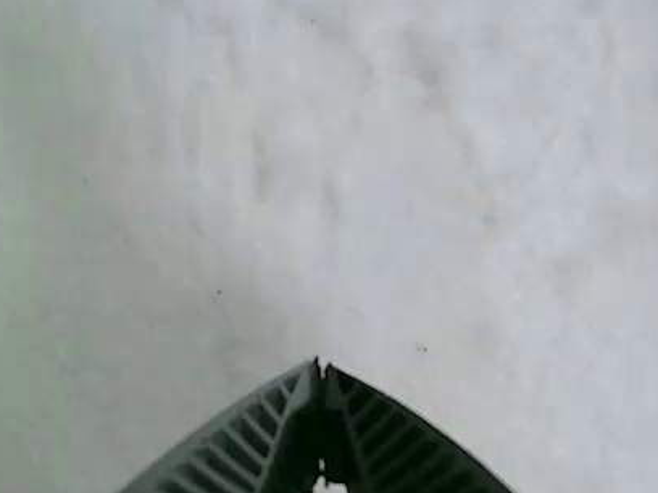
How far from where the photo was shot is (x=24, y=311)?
0.19 m

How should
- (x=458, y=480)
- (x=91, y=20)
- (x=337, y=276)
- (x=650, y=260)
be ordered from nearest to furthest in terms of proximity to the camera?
1. (x=458, y=480)
2. (x=650, y=260)
3. (x=337, y=276)
4. (x=91, y=20)

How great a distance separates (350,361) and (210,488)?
69 millimetres

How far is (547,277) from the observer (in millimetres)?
150

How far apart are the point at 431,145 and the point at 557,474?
0.243 ft

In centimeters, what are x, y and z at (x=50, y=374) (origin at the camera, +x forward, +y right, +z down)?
(18.9, -7.0, 3.2)

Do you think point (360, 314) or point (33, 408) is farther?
point (33, 408)

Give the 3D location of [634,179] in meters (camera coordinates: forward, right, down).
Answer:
(0.145, 0.062, -0.014)

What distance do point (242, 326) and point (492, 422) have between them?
6.1 centimetres

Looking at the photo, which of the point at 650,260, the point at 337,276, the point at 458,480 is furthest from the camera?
the point at 337,276

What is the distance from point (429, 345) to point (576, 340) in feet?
0.10

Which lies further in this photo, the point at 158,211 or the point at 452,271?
the point at 158,211

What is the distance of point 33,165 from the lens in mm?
191

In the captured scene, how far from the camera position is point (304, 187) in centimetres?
16.7

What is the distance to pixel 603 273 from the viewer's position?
0.480ft

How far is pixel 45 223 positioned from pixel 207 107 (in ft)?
0.17

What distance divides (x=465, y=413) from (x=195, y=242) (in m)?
0.07

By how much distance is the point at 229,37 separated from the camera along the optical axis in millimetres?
174

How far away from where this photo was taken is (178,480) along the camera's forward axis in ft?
0.32

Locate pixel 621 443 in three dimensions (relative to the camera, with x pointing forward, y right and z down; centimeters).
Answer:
(14.5, 5.9, 4.0)

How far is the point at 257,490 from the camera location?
97mm

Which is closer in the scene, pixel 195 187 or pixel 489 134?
pixel 489 134

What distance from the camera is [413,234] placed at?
0.522 ft
